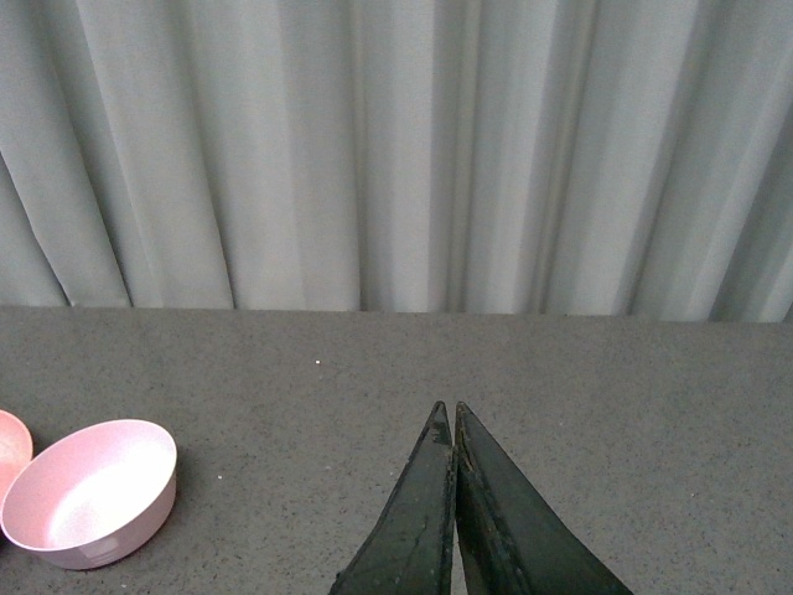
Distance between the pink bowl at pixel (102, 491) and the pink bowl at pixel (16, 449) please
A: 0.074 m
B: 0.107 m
B

